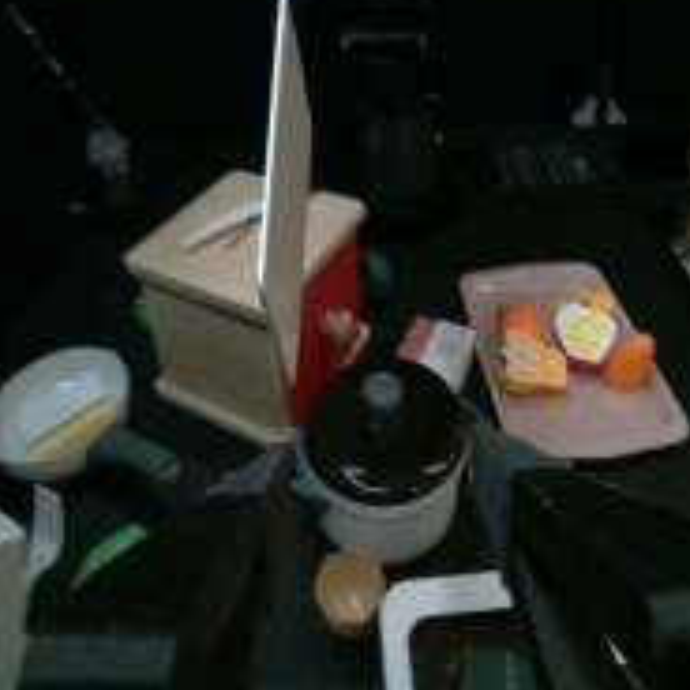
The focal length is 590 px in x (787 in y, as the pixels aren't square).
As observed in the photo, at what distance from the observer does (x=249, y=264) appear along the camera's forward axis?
1.522ft

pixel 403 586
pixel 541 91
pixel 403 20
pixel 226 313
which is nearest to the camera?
pixel 403 586

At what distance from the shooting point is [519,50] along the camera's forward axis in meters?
0.817

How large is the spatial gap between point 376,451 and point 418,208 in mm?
356

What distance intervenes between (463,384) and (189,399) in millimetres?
242

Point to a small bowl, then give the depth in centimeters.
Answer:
(54, 410), 50.5 centimeters

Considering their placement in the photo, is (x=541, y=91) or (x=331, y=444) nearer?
(x=331, y=444)

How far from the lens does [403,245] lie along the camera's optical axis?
678mm

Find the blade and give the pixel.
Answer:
(283, 118)

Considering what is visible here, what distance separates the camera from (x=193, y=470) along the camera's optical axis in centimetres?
47.3

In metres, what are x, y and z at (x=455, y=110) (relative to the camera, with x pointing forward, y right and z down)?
(0.857, 0.161, -0.255)

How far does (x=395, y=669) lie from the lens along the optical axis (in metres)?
0.334

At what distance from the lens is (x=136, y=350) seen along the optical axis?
0.583 meters

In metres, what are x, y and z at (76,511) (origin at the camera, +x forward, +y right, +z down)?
(0.453, -0.207, 0.097)

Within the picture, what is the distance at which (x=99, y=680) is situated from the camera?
7.0 centimetres

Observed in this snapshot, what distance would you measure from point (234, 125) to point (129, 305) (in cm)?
34.2

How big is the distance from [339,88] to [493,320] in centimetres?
42.0

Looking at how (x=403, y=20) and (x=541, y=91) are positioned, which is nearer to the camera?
(x=403, y=20)

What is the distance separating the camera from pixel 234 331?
0.457m
